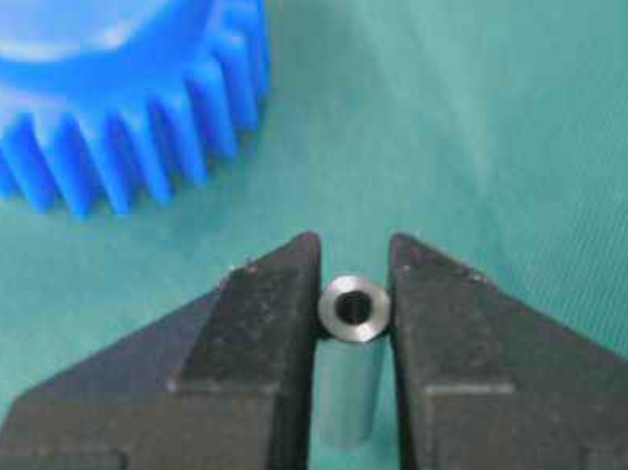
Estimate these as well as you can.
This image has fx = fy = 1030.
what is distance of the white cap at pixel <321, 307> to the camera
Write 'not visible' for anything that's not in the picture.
not visible
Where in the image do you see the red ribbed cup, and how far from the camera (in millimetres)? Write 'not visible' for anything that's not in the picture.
not visible
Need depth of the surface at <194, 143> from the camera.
228 mm
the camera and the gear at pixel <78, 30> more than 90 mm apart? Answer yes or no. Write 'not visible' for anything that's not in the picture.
yes
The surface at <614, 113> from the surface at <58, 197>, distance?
132 mm
